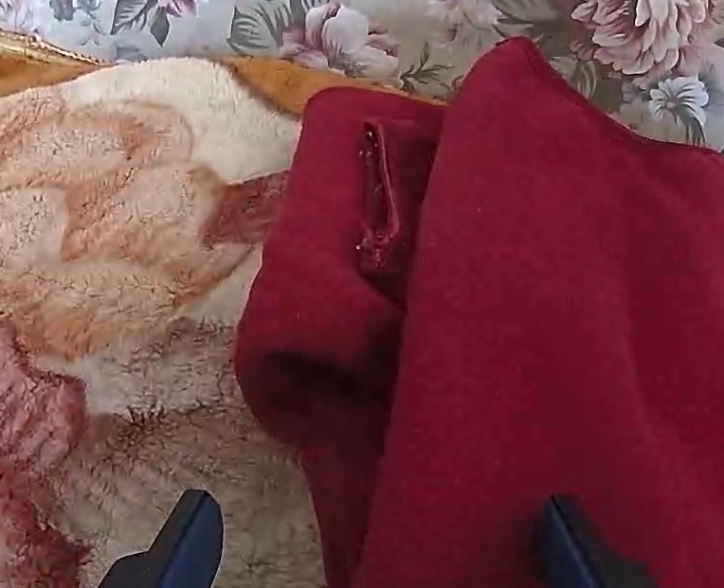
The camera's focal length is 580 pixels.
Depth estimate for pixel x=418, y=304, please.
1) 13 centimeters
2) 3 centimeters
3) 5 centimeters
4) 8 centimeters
1
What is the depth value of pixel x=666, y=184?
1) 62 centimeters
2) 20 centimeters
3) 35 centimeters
2
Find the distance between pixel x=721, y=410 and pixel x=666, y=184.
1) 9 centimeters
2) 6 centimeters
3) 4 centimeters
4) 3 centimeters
1
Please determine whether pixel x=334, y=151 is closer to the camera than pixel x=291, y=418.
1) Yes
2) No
2
